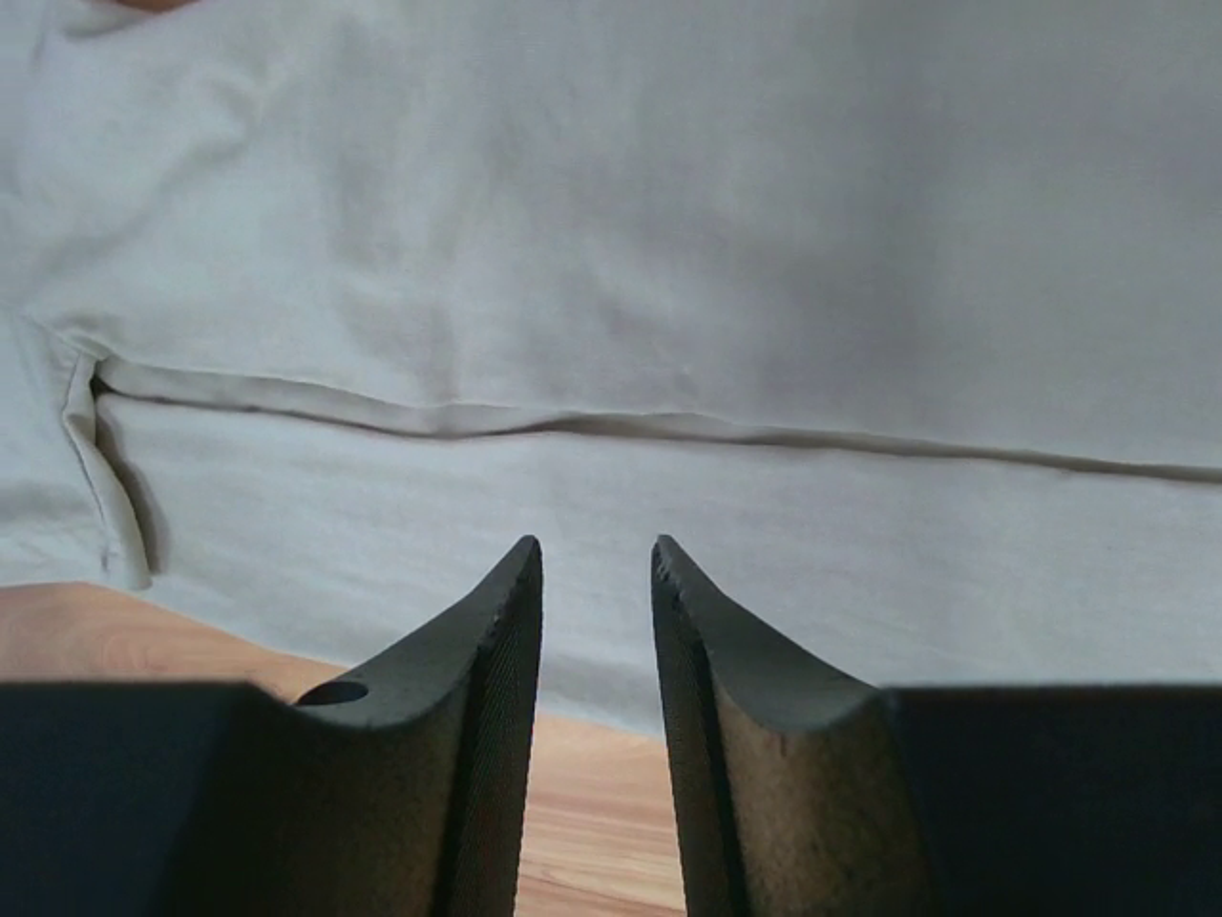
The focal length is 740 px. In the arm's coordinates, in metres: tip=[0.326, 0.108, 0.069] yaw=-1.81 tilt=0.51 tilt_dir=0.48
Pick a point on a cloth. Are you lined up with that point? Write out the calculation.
Cloth: at (631, 430)
Spot straight below the gripper: (668, 446)
Error right in the picture ≈ -0.011 m
Error up in the picture ≈ 0.002 m
Picture right, in the arm's axes = (cos(yaw), sin(yaw)) = (cos(-1.81), sin(-1.81)) = (-0.237, -0.972)
Picture up, in the arm's axes = (-sin(yaw), cos(yaw)) = (0.972, -0.237)
Move = error right × picture right + error up × picture up = -0.011 × (-0.237, -0.972) + 0.002 × (0.972, -0.237) = (0.005, 0.010) m
New position = tip + move = (0.326, 0.108) + (0.005, 0.010) = (0.331, 0.118) m
Length of the move = √(0.005² + 0.010²) = 0.011 m
Lined up (within 0.02 m)? 0.011 < 0.02, so yes
